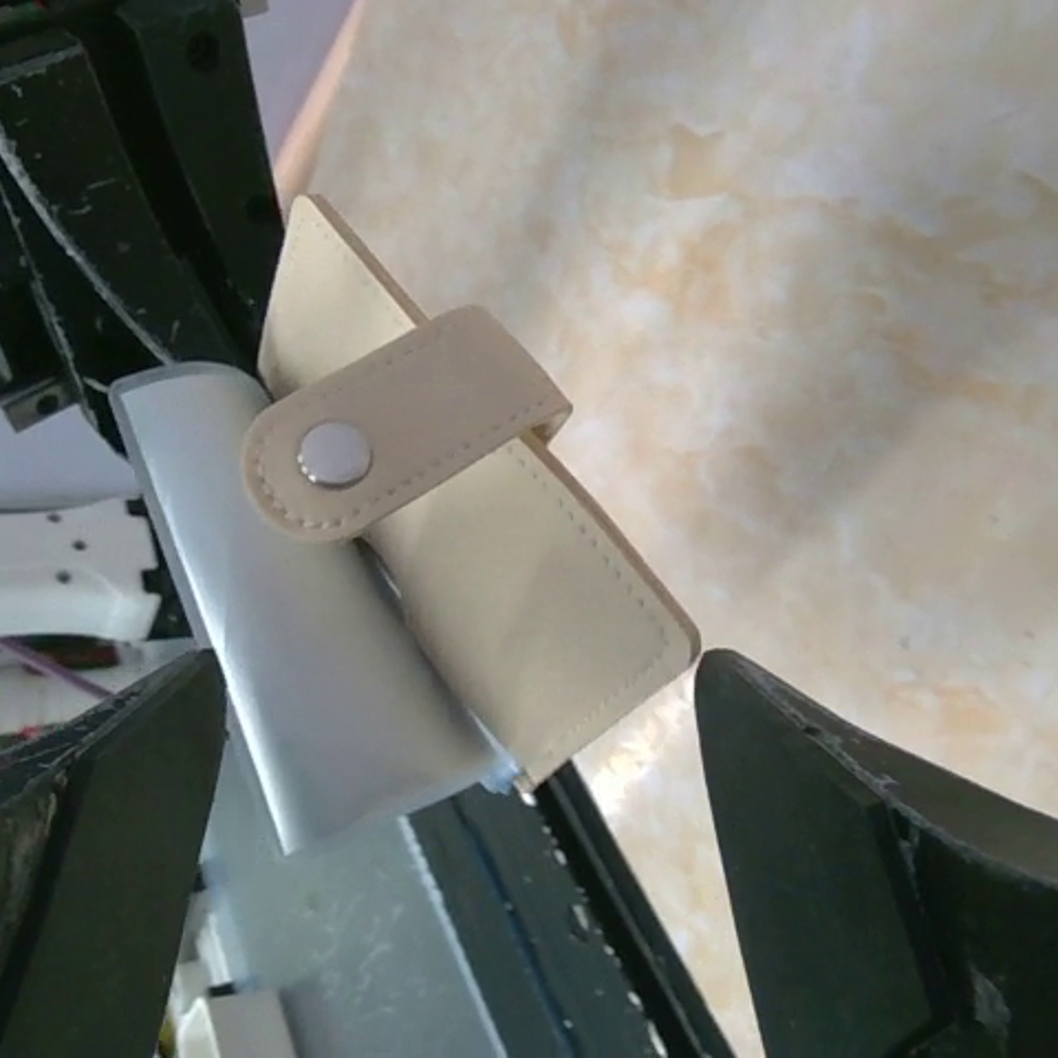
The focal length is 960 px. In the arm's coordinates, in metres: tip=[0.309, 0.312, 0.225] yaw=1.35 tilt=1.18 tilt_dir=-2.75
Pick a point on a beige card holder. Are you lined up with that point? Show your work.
Beige card holder: pixel (552, 629)
Going straight down, the gripper lands at: (548, 658)
Gap right in the picture: about 0.002 m
Gap up in the picture: about 0.005 m
Picture right, in the arm's axes = (cos(yaw), sin(yaw)) = (cos(1.35), sin(1.35)) = (0.219, 0.976)
Picture up, in the arm's axes = (-sin(yaw), cos(yaw)) = (-0.976, 0.219)
Move = gap right * picture right + gap up * picture up = 0.002 * (0.219, 0.976) + 0.005 * (-0.976, 0.219) = (-0.004, 0.003) m
New position = tip + move = (0.309, 0.312) + (-0.004, 0.003) = (0.305, 0.315) m
Length of the move = sqrt((-0.004)^2 + 0.003^2) = 0.005 m
Lined up (within 0.02 m)? 0.005 < 0.02, so yes
